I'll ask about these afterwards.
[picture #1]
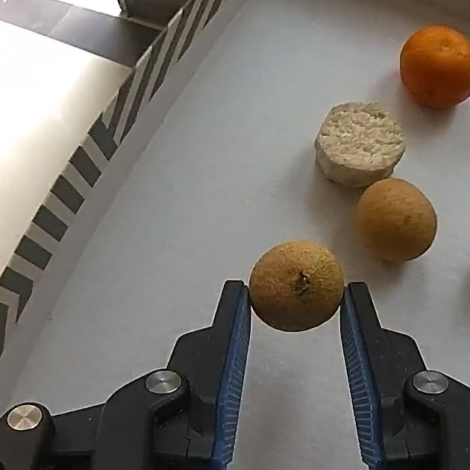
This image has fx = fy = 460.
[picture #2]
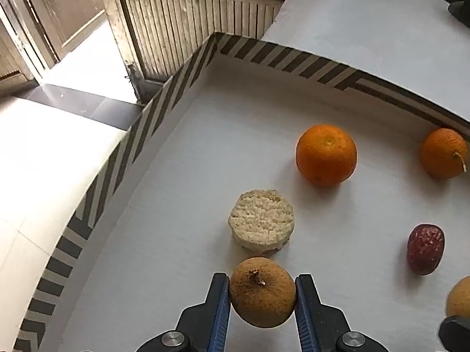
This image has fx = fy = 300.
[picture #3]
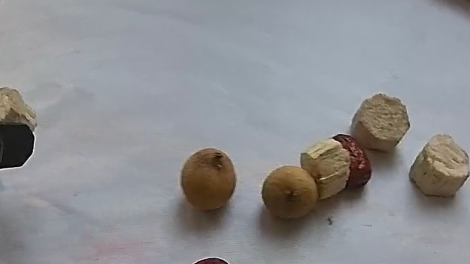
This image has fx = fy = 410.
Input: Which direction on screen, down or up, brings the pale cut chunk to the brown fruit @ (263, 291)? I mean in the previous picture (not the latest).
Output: down
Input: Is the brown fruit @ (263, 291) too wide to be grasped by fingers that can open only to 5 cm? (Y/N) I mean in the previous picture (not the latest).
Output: N
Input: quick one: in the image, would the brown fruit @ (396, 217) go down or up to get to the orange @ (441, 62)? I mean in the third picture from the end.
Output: up
